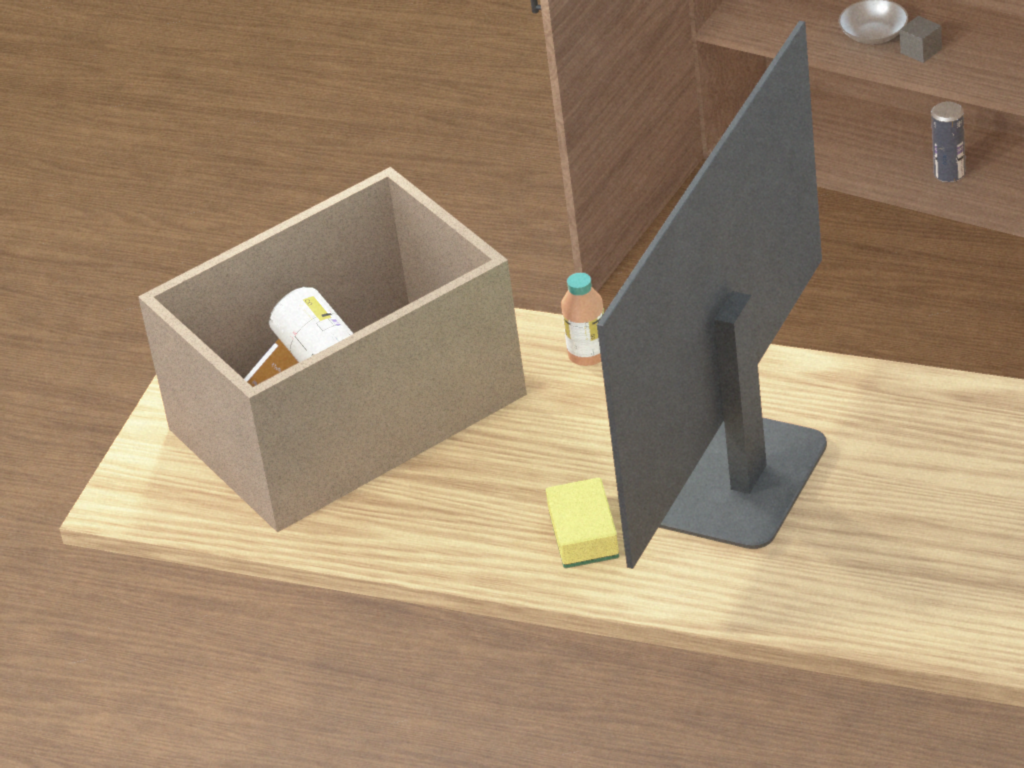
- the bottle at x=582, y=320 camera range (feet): 15
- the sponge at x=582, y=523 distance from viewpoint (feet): 14
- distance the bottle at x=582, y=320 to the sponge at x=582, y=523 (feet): 1
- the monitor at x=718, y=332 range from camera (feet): 14
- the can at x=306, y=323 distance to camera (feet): 15
